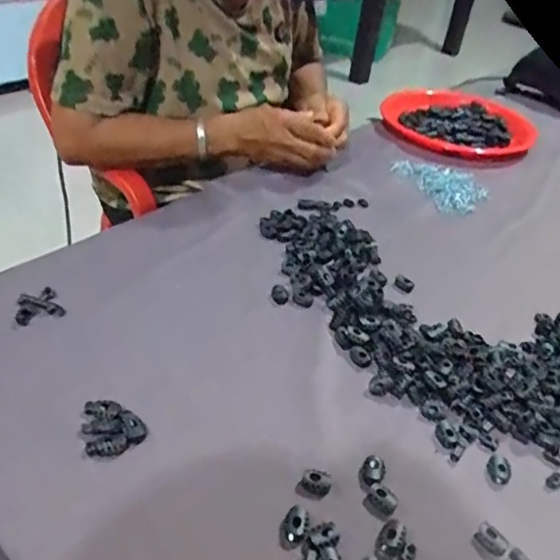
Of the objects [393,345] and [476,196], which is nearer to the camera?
[393,345]

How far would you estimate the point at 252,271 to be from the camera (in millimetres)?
624

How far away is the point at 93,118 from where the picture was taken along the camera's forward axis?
0.742 m

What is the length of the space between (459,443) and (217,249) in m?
0.332

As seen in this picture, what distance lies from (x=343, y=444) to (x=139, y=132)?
0.554 m

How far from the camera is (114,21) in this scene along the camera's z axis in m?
0.687

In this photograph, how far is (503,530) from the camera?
0.406 meters

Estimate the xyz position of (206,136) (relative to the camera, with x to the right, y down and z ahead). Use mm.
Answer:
(-100, -195, 766)

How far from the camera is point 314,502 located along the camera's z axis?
40.8 cm

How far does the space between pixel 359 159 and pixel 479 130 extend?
27.7 centimetres

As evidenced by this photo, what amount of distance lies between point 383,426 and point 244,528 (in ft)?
0.447

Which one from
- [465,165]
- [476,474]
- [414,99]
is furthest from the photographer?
[414,99]

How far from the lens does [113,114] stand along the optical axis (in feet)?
2.456

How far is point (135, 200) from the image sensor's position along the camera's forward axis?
0.795m

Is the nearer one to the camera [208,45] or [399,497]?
[399,497]

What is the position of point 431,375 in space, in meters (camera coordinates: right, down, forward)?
(0.134, 0.085, 0.499)

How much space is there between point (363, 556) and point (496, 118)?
0.896m

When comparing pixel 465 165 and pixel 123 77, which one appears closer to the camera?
pixel 123 77

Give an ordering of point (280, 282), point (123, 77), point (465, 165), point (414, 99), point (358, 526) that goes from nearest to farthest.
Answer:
point (358, 526) → point (280, 282) → point (123, 77) → point (465, 165) → point (414, 99)

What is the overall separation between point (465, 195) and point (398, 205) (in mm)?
105

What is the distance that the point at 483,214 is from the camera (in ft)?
2.560

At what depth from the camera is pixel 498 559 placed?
0.386m

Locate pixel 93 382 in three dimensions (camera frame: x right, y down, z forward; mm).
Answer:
(-196, 107, 594)
